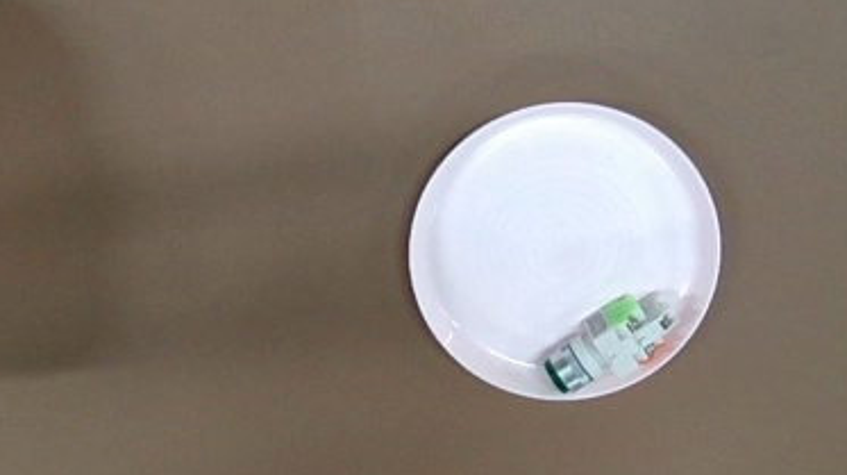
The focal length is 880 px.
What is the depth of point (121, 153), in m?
0.556
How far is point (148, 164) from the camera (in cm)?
55.6
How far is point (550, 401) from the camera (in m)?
0.565
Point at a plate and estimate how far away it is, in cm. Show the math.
Position in the image: (566, 210)
Edges: (409, 251), (718, 251)
Size in the image = 718 - 409 = 309 px
Actual size: about 18.5 cm
Depth = focal length * actual size / size in the image = 880 * 18.5 / 309 = 52.7 cm
